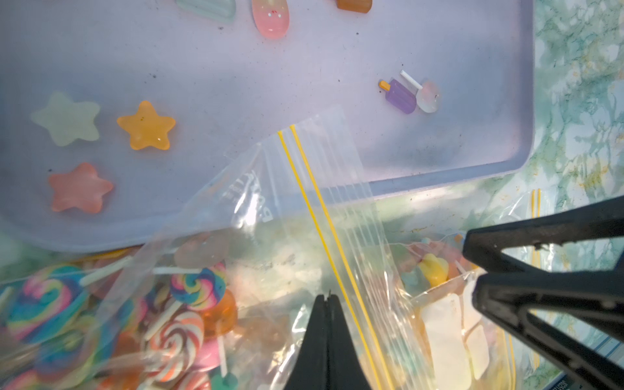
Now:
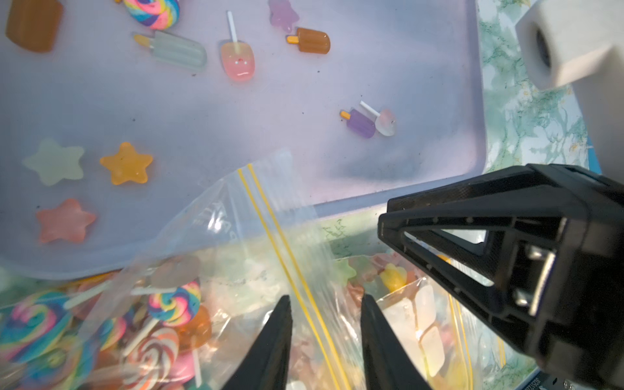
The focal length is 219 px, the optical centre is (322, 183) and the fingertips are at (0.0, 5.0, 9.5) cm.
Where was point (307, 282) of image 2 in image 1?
[353, 270]
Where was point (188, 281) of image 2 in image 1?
[215, 263]
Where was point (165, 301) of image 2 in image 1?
[189, 282]
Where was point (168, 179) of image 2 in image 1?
[191, 148]
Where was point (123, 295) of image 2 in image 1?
[145, 274]
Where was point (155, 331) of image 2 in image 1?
[178, 314]
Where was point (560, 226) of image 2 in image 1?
out of view
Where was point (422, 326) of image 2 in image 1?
[468, 324]
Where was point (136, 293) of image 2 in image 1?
[158, 273]
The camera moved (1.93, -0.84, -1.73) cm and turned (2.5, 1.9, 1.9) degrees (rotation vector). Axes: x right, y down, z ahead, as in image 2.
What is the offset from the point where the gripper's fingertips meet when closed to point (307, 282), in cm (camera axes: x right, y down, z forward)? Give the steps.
Same point in image 1: (353, 270)
Lens distortion: small
Corrected for the turn = (353, 270) rotated by (-2.5, -1.9, -1.9) degrees = (349, 280)
Parallax in x = 349 - 307 = 42 px
Pixels from centre = 349 - 322 = 27 px
Depth = (focal length * move right - pixels from centre * move ahead) / parallax = (219 * 1.93 - 27 * (-1.73)) / 42 = (422.67 - (-46.71)) / 42 = 469.38 / 42 = 11.2 cm
Right of the camera ≈ -0.8 cm
Down from the camera ≈ 4.8 cm
From the fingertips = (right, down, depth) - fingertips = (-0.8, 4.8, 11.2) - (0.0, 5.0, 9.5) = (-0.8, -0.2, 1.7) cm
Between the fingers? no
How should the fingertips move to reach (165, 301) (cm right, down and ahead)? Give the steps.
Same point in image 1: (189, 282)
Lens distortion: small
Corrected for the turn = (189, 282) rotated by (-2.5, -1.9, -1.9) degrees = (179, 301)
Parallax in x = 179 - 165 = 14 px
Pixels from centre = 179 - 322 = -143 px
Depth = (focal length * move right - pixels from centre * move ahead) / parallax = (219 * 1.93 - (-143) * (-1.73)) / 14 = (422.67 - 247.39) / 14 = 175.28 / 14 = 12.5 cm
Right of the camera ≈ -9.0 cm
Down from the camera ≈ 6.3 cm
From the fingertips = (right, down, depth) - fingertips = (-9.0, 6.3, 12.5) - (0.0, 5.0, 9.5) = (-9.0, 1.3, 3.0) cm
Between the fingers? no
